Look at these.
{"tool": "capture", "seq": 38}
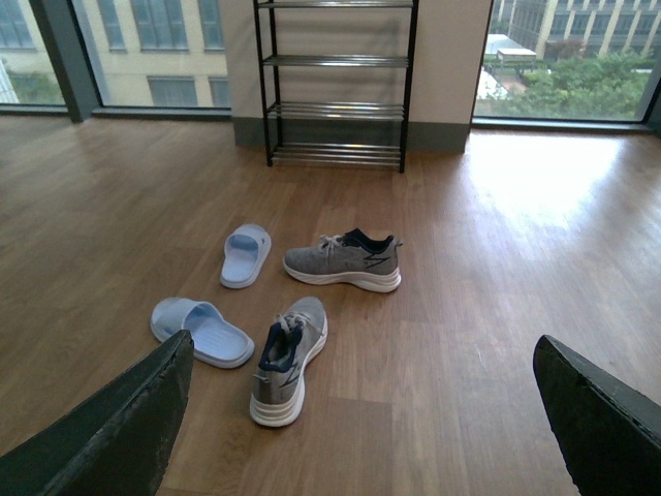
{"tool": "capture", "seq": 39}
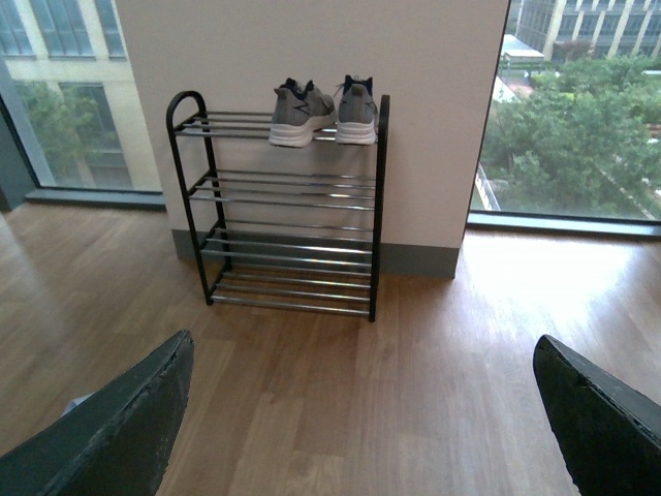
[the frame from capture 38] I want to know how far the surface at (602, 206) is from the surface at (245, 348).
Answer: approximately 1.175 meters
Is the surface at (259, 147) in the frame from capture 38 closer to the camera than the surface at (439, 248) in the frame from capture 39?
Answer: no
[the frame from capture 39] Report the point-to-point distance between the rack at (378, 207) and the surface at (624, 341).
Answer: approximately 0.724 meters
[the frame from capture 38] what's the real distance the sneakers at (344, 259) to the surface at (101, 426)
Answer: approximately 0.817 meters
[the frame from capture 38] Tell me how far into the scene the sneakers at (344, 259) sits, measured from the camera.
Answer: approximately 0.882 meters
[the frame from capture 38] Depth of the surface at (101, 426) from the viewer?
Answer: approximately 0.067 meters
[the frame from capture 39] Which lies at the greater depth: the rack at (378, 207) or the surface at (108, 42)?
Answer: the surface at (108, 42)
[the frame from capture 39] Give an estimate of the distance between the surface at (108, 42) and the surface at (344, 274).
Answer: approximately 1.170 meters
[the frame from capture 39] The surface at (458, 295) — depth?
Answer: approximately 1.213 meters
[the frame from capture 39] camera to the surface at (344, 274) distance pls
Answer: approximately 1.276 meters
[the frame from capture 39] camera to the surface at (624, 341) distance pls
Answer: approximately 1.046 meters
